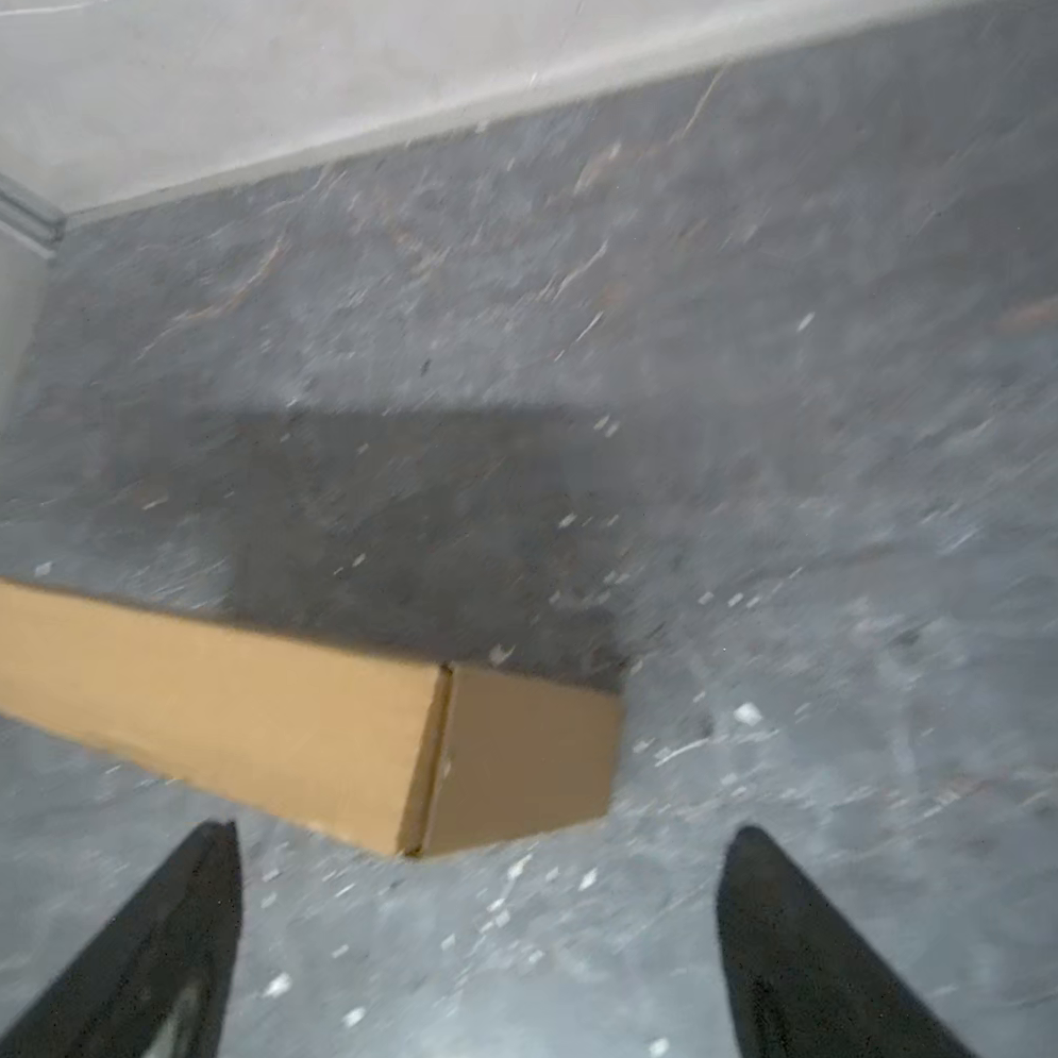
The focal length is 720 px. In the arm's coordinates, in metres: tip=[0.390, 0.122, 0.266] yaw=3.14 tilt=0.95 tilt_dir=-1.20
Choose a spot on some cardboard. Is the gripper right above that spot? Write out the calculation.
Cardboard: pixel (400, 755)
Where the gripper would land: (765, 801)
Gap right in the picture ≈ -0.077 m
Gap up in the picture ≈ 0.014 m
Picture right, in the arm's axes = (cos(yaw), sin(yaw)) = (cos(3.14), sin(3.14)) = (-1.000, 0.002)
Picture up, in the arm's axes = (-sin(yaw), cos(yaw)) = (-0.002, -1.000)
Move = gap right × picture right + gap up × picture up = -0.077 × (-1.000, 0.002) + 0.014 × (-0.002, -1.000) = (0.077, -0.014) m
Goal = tip + move = (0.390, 0.122) + (0.077, -0.014) = (0.467, 0.108) m
Length of the move = √(0.077² + (-0.014)²) = 0.078 m
Lined up (within 0.02 m)? 0.078 ≥ 0.02, so no
